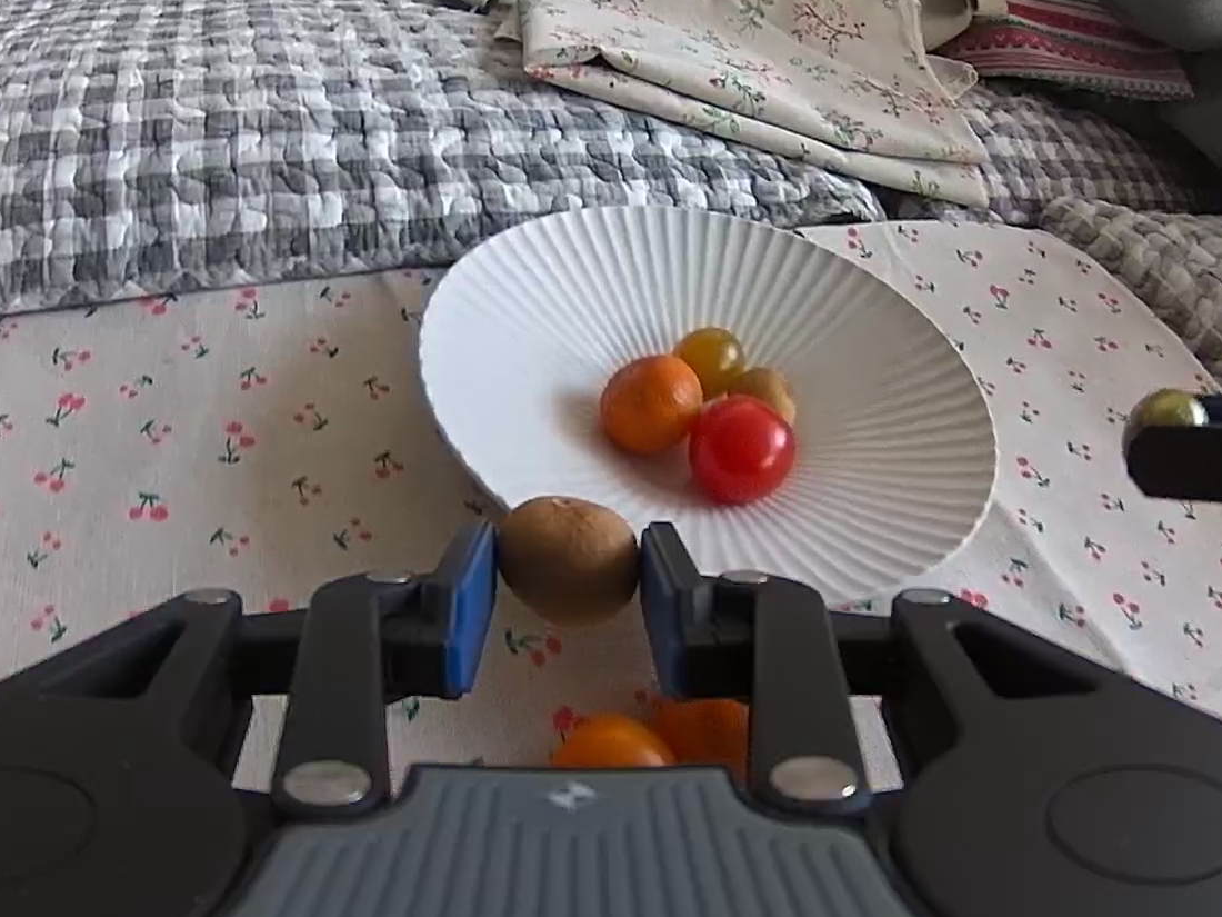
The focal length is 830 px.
Q1. Find the distance between the red tomato @ (742, 449) and the white ribbed plate @ (903, 366).
A1. 0.097 meters

Q2. farther from camera: the red tomato @ (742, 449) or the white ribbed plate @ (903, 366)?
A2. the white ribbed plate

Q3. Given the grey checked quilt @ (192, 121) and the cherry-print cloth @ (26, 444), return the one closer to the camera.
A3. the cherry-print cloth

Q4. Say which is nearer to the lens: the green-yellow tomato @ (711, 355) or the brown kiwi @ (567, 560).
A4. the brown kiwi

